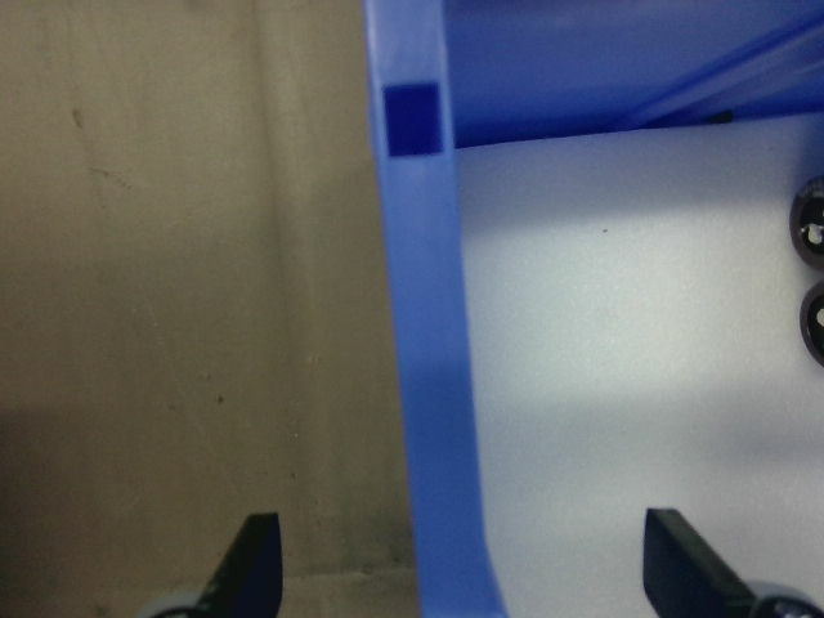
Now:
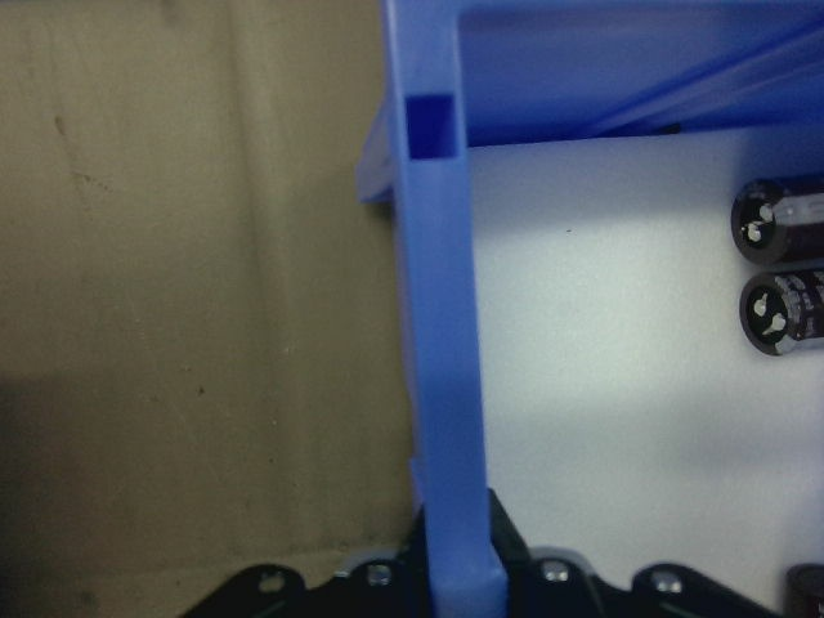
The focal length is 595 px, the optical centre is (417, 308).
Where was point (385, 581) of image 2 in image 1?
on the gripper
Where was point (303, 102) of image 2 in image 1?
[331, 92]
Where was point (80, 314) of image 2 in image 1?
[96, 317]
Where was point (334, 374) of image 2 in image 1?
[360, 384]
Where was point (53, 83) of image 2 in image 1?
[71, 73]
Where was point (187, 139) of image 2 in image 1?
[208, 133]
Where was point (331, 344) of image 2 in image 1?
[357, 353]
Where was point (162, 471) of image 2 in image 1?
[179, 483]
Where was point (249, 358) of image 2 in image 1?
[270, 366]
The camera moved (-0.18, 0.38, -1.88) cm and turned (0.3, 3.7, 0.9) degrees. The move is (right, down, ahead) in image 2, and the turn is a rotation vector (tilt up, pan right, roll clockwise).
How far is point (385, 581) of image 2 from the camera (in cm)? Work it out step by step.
Match in image 1: it moves with the camera, so can't triangulate
Depth ≈ 10.8 cm
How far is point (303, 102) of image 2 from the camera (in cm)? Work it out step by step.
Match in image 1: (331, 92)
Lens distortion: small
Corrected for the turn = (331, 92) rotated by (-0.3, -3.7, -0.9) degrees = (288, 95)
Disparity in x = 288 - 303 = -15 px
Pixels from centre = 288 - 417 = -129 px
Depth = (focal length * move right - pixels from centre * move ahead) / disparity = (595 * (-0.18) - (-129) * (-1.88)) / (-15) = (-107.1 - 242.52) / (-15) = -349.62 / (-15) = 23.3 cm
